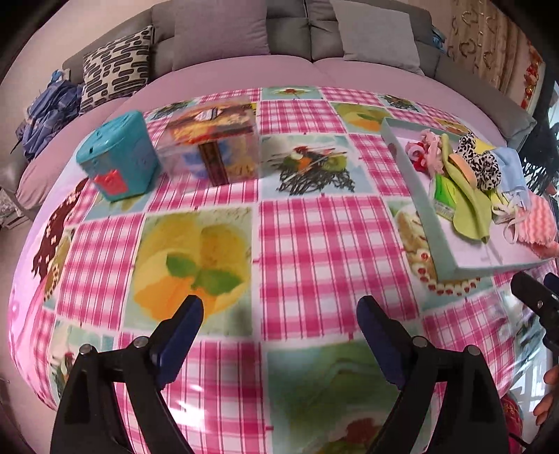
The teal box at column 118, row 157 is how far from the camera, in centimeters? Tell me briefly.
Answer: 16.2 cm, roughly.
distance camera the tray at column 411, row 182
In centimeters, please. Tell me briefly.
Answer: 19.3 cm, roughly.
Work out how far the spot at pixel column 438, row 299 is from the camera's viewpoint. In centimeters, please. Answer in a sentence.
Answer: The depth is 14.0 cm.
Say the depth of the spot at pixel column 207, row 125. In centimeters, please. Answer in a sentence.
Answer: I'd say 17.5 cm.
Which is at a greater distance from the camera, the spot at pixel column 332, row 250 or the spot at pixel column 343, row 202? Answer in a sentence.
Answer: The spot at pixel column 343, row 202 lies farther out.
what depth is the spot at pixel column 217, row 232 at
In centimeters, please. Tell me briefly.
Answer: Roughly 18.3 cm from the viewpoint.
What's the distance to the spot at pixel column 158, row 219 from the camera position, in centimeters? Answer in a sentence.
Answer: It's roughly 19.3 cm from the lens.
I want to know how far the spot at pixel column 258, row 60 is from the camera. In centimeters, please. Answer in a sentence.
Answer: That's 57.0 cm.
